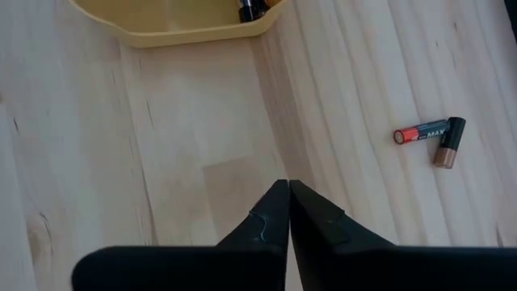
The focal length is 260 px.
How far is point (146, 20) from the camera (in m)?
0.223
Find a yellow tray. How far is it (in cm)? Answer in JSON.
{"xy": [149, 23], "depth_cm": 22.3}
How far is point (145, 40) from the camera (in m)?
0.198
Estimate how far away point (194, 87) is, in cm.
22.5
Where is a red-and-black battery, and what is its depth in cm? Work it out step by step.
Pixel: (431, 129)
Opposite edges: (393, 138), (449, 126)
Span in pixels = √((449 - 393)² + (138 - 126)²) = 57 px
Actual span ≈ 5.2 cm
Depth = focal length × actual span / span in pixels = 260 × 5.2 / 57 = 23.7 cm
